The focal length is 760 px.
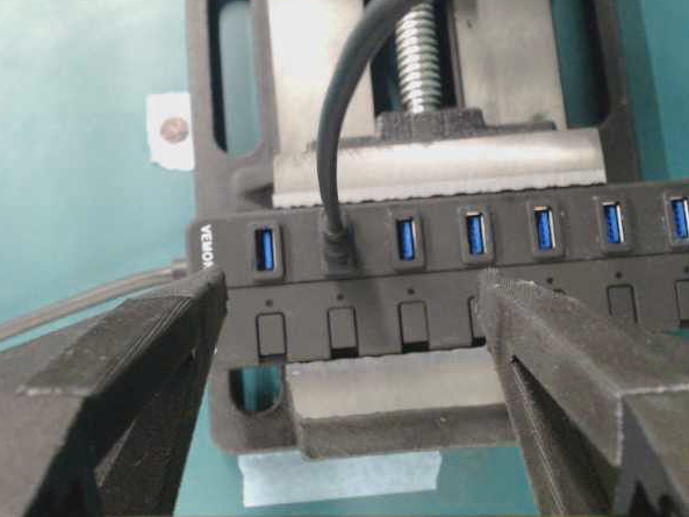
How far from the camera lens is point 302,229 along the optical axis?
8.72 inches

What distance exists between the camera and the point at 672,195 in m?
0.225

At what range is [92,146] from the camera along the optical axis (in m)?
0.282

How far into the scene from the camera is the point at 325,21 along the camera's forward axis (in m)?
0.260

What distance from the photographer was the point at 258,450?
10.14 inches

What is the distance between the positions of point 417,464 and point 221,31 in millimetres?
177

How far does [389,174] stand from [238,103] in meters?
0.087

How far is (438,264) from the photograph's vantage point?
0.725 feet

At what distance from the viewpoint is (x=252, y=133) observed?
0.285 metres

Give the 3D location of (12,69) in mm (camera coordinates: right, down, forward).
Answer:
(-125, -72, 286)

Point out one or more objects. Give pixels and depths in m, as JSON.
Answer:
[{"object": "USB", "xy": [338, 253], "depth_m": 0.210}, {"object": "fixed hub", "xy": [440, 298], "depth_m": 0.220}]

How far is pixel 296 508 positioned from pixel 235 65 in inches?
6.50

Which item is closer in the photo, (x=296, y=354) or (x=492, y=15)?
(x=296, y=354)

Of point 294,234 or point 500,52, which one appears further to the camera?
point 500,52

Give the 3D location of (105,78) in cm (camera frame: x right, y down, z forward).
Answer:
(-9.0, -6.8, 28.6)

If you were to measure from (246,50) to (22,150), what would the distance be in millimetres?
92

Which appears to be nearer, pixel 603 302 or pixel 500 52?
pixel 603 302

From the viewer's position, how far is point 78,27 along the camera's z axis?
289 mm
